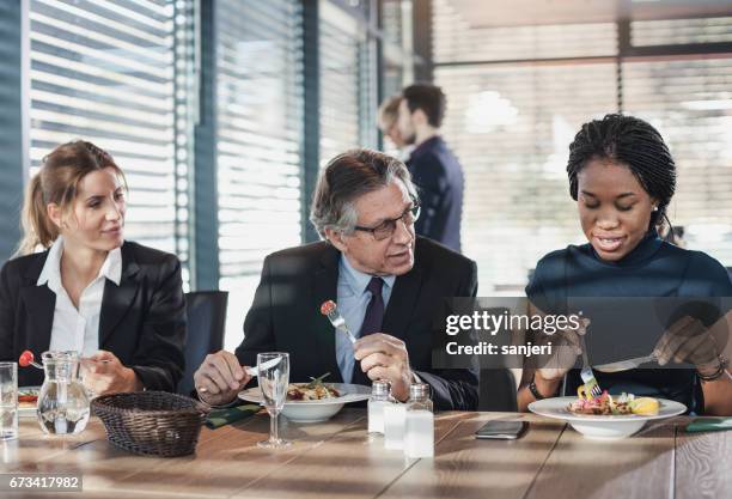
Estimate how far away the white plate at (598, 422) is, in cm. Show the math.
Opposite edges: (528, 406), (686, 411)
Physical size ≈ 25.6 cm
Size in the image = √((686 − 528)² + (411 − 406)²) = 158 px
Focal length ≈ 1030 px
Depth = focal length × physical size ÷ size in the image = 1030 × 25.6 ÷ 158 = 166.9 cm
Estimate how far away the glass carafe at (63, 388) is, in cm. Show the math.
Opposite edges: (62, 351), (62, 435)
Physical size ≈ 14.5 cm
Size in the image = 435 − 351 = 84 px
Depth = focal length × physical size ÷ size in the image = 1030 × 14.5 ÷ 84 = 177.8 cm
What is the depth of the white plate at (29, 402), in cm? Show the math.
Opposite edges: (29, 387), (29, 417)
Physical size ≈ 5.8 cm
Size in the image = 417 − 387 = 30 px
Depth = focal length × physical size ÷ size in the image = 1030 × 5.8 ÷ 30 = 199.1 cm
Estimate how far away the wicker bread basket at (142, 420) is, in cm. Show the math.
Opposite edges: (92, 412), (205, 412)
Physical size ≈ 17.6 cm
Size in the image = 205 − 92 = 113 px
Depth = focal length × physical size ÷ size in the image = 1030 × 17.6 ÷ 113 = 160.4 cm
